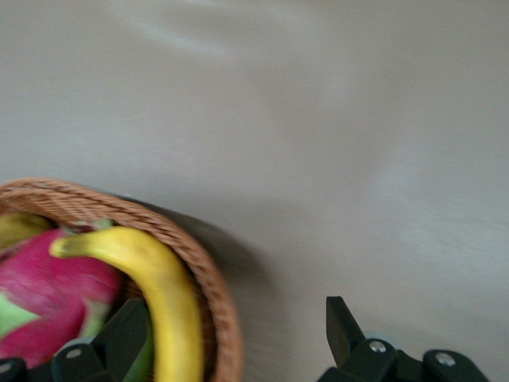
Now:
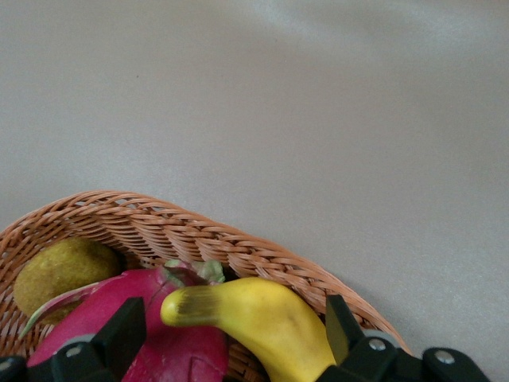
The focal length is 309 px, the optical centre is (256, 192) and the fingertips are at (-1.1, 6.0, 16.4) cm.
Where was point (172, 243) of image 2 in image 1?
[80, 210]
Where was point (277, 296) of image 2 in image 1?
[130, 236]
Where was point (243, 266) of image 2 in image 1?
[123, 220]
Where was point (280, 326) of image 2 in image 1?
[133, 254]
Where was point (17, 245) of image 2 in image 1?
out of view
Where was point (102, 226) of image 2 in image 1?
[31, 202]
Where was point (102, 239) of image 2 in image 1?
[36, 211]
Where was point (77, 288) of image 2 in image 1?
[11, 245]
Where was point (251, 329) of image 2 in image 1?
[113, 256]
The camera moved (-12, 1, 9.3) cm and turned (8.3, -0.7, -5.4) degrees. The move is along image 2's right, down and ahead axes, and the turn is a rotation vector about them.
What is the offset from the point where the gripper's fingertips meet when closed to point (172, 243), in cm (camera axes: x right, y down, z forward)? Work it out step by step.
In image 1: (80, 210)
Lens distortion: small
With the camera's turn undone = (80, 210) rotated by (-8.3, 0.7, 5.4) degrees = (79, 238)
Parallax in x = 79 − 172 = -93 px
Pixels from centre = 79 − 256 = -177 px
Depth = (focal length × move right − pixels from centre × move ahead) ÷ parallax = (309 × (-12) − (-177) × 9.3) ÷ (-93) = (-3708 − (-1646.1)) ÷ (-93) = -2061.9 ÷ (-93) = 22.2 cm
Right of the camera = (x − centre x) × depth ÷ focal length = (172 − 256) × 22.2 ÷ 309 = -6.0 cm
Down from the camera = (y − centre y) × depth ÷ focal length = (243 − 192) × 22.2 ÷ 309 = 3.7 cm
From the fingertips = (right, down, depth) − fingertips = (-6.0, 3.7, 22.2) − (-1.1, 6.0, 16.4) = (-4.9, -2.3, 5.8) cm
Between the fingers? no
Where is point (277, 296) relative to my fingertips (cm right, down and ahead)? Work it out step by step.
In image 1: (130, 236)
Lens distortion: small
With the camera's turn undone = (130, 236) rotated by (-8.3, 0.7, 5.4) degrees = (125, 270)
Parallax in x = 125 − 277 = -152 px
Pixels from centre = 125 − 256 = -131 px
Depth = (focal length × move right − pixels from centre × move ahead) ÷ parallax = (309 × (-12) − (-131) × 9.3) ÷ (-152) = (-3708 − (-1218.3)) ÷ (-152) = -2489.7 ÷ (-152) = 16.4 cm
Right of the camera = (x − centre x) × depth ÷ focal length = (277 − 256) × 16.4 ÷ 309 = 1.1 cm
Down from the camera = (y − centre y) × depth ÷ focal length = (296 − 192) × 16.4 ÷ 309 = 5.5 cm
From the fingertips = (right, down, depth) − fingertips = (1.1, 5.5, 16.4) − (-1.1, 6.0, 16.4) = (2.2, -0.5, 0.0) cm
Between the fingers? maybe
